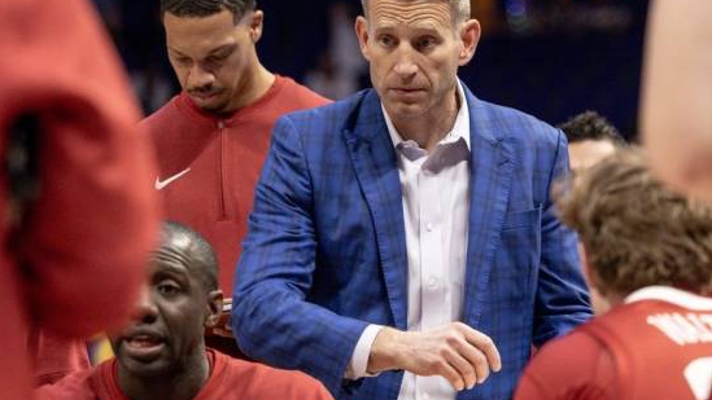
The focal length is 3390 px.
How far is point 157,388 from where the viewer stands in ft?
24.7

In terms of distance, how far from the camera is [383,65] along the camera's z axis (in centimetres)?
828

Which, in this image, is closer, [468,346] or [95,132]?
[95,132]

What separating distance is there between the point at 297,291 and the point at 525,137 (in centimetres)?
78

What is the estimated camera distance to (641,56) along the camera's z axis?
1941 centimetres

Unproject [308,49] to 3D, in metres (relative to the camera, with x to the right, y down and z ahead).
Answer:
(-0.28, -0.87, 19.68)

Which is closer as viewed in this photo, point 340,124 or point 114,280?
point 114,280

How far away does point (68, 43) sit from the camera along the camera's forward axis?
126 inches

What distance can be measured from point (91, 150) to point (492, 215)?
4.86 metres

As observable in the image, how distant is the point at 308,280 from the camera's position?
8046 millimetres

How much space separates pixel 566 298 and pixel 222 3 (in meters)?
1.89

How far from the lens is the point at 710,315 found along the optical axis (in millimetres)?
5364

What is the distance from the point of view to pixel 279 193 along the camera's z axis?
8.19 meters

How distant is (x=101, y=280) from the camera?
3372 mm

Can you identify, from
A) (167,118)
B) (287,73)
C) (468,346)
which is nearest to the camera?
(468,346)

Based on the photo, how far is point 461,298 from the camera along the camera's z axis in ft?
26.5

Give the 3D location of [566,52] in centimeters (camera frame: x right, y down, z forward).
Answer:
(124, -88, 2007)

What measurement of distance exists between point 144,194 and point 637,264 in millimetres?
2185

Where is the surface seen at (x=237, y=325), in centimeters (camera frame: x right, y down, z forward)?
(-28, 30, 800)

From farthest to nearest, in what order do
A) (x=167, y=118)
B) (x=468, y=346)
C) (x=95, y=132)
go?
(x=167, y=118), (x=468, y=346), (x=95, y=132)

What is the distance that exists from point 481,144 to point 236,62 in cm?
165

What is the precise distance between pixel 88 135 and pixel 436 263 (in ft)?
16.0

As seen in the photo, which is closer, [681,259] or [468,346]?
[681,259]
